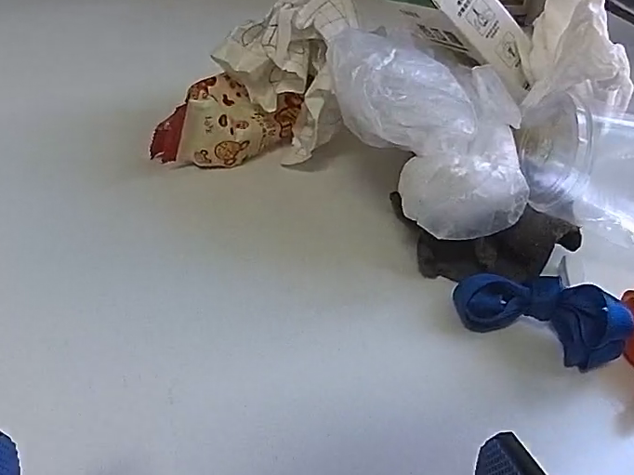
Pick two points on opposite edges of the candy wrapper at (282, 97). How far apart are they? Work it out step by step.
True span ≈ 6.4 cm
Edge pixels: (218, 48), (331, 134)
Span in pixels = √((331 − 218)² + (134 − 48)²) = 142 px
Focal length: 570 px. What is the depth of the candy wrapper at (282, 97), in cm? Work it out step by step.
Distance from the camera = focal length × true span ÷ span in pixels = 570 × 6.4 ÷ 142 = 25.7 cm
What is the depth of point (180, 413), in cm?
17.1
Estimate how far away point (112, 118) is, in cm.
28.6
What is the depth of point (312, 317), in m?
0.200
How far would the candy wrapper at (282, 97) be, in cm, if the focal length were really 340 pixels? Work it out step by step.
Distance from the camera = focal length × true span ÷ span in pixels = 340 × 6.4 ÷ 142 = 15.3 cm
